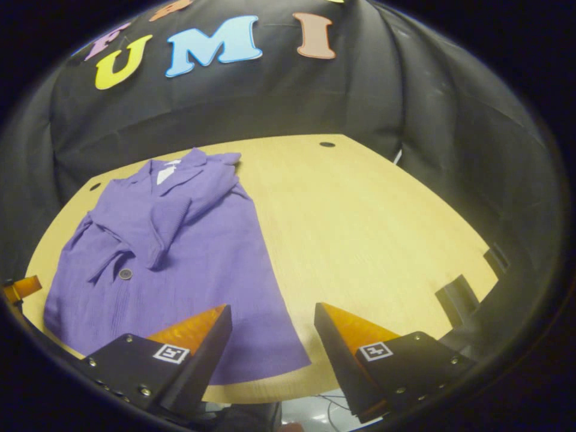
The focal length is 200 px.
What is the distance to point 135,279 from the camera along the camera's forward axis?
0.572 feet

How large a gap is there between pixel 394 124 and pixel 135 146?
104.3cm

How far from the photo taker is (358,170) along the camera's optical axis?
43.2 cm

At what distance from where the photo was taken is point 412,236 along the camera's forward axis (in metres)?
0.26

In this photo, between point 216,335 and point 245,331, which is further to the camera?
point 245,331

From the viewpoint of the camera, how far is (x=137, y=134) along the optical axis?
0.51 m

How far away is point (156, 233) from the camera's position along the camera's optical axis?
0.21 m

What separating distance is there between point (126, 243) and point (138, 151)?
0.61 metres

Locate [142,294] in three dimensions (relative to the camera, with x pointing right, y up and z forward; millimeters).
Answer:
(-168, -104, 160)

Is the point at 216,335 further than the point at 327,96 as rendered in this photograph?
No

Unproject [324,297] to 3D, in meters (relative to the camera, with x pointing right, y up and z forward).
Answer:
(0.040, -0.097, 0.186)

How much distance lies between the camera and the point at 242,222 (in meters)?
0.28

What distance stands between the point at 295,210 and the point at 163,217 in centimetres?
20.4

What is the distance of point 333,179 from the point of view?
0.39 metres

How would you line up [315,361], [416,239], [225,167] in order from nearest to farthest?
1. [315,361]
2. [416,239]
3. [225,167]

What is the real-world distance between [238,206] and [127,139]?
0.67 meters

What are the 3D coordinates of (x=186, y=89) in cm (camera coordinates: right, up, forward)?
(-33.5, 50.2, 45.9)

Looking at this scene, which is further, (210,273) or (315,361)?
(210,273)

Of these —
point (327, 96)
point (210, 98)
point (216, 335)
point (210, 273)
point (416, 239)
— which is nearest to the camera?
point (216, 335)

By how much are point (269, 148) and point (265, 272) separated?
0.46m

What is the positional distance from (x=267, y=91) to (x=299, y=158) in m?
0.34

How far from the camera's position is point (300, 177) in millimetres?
398

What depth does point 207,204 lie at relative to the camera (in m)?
0.29
